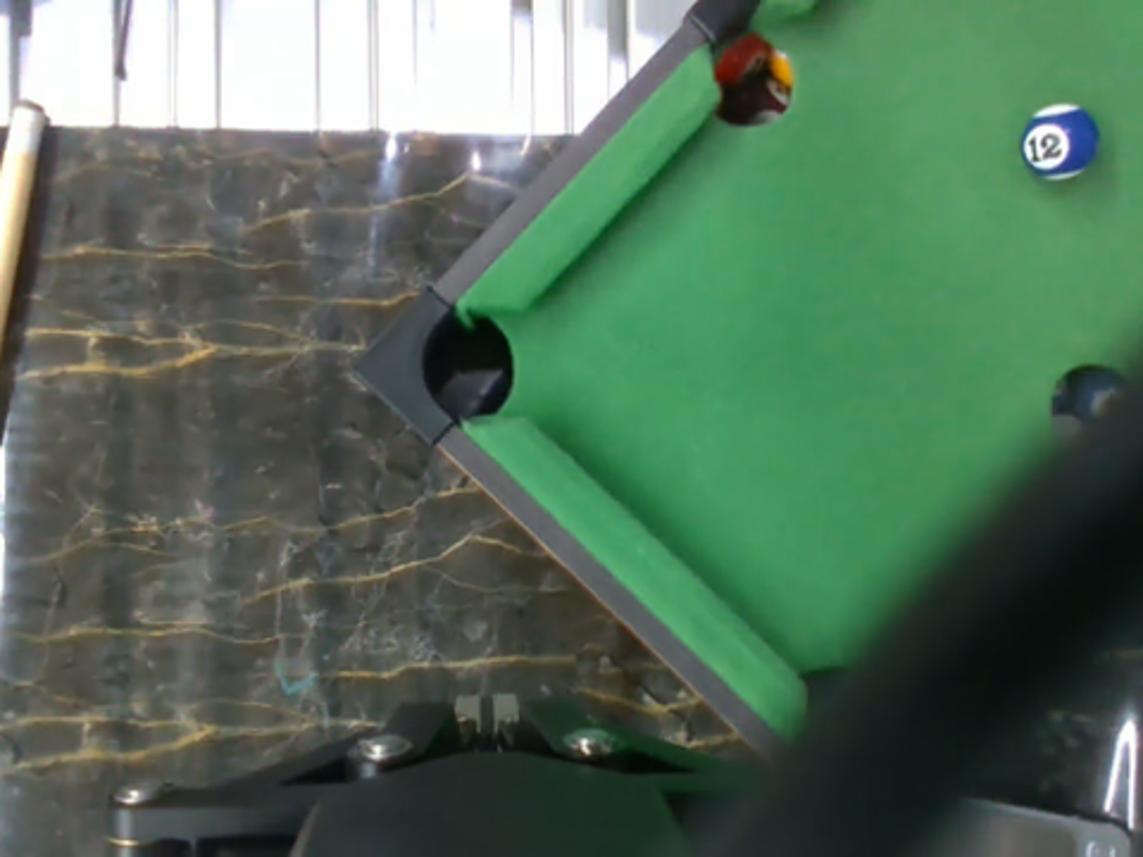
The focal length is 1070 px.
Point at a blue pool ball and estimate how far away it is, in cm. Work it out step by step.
Pixel: (1058, 146)
Endpoints: (1035, 117), (1085, 167)
Size in the image = √((1085 − 1035)² + (167 − 117)²) = 71 px
Real size ≈ 2.5 cm
Distance = focal length × real size ÷ size in the image = 1070 × 2.5 ÷ 71 = 37.7 cm
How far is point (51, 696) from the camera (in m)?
0.408
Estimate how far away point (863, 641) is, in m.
0.371
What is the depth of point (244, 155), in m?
0.428
